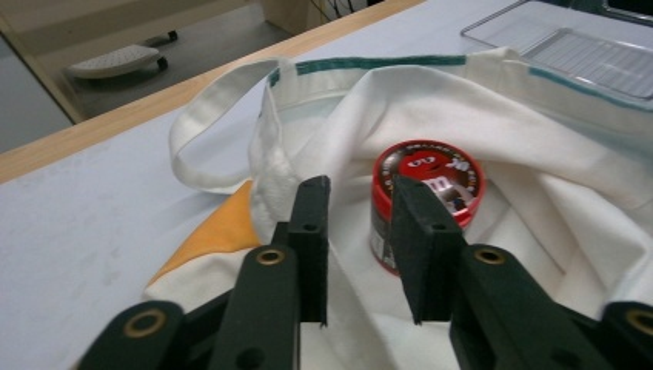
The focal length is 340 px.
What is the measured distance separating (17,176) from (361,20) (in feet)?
1.68

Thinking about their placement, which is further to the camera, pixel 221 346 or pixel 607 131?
pixel 607 131

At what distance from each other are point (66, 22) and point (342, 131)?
1.27 metres

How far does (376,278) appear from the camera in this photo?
0.763 feet

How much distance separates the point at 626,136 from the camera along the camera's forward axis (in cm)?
20.1

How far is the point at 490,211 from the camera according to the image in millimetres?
259

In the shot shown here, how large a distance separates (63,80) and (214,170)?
152.1 cm

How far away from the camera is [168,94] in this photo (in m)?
0.45

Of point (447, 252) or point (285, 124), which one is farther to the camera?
point (285, 124)

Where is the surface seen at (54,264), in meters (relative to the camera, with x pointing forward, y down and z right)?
(0.260, 0.062, -0.214)

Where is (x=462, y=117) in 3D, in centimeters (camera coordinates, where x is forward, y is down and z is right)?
(24.8, -5.0, 10.1)

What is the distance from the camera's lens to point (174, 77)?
1.62 m

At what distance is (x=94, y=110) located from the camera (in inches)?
58.54

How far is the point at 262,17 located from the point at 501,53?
2092 millimetres

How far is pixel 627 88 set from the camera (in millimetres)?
350

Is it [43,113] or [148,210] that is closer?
[148,210]

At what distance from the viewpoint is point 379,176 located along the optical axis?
0.20 meters
